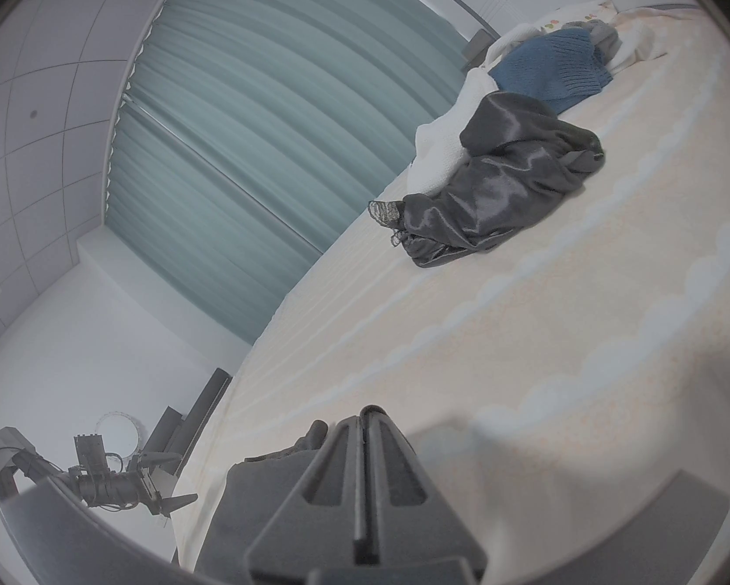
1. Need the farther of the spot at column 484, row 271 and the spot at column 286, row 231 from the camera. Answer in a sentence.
Given the spot at column 484, row 271 and the spot at column 286, row 231, the farther one from the lens is the spot at column 286, row 231.
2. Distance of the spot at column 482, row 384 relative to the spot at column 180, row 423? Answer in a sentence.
The vector from the spot at column 180, row 423 to the spot at column 482, row 384 has a length of 2600 millimetres.
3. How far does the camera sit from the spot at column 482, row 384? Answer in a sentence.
The depth at the spot at column 482, row 384 is 101 millimetres.
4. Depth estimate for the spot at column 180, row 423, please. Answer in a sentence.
The range from the camera to the spot at column 180, row 423 is 1561 millimetres.
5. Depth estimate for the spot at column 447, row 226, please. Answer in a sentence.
The depth at the spot at column 447, row 226 is 180 millimetres.
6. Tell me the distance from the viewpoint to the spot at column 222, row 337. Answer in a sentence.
From where the picture was taken, the spot at column 222, row 337 is about 2324 millimetres away.
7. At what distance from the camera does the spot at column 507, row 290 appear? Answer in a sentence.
From the viewpoint of this photo, the spot at column 507, row 290 is 126 millimetres away.
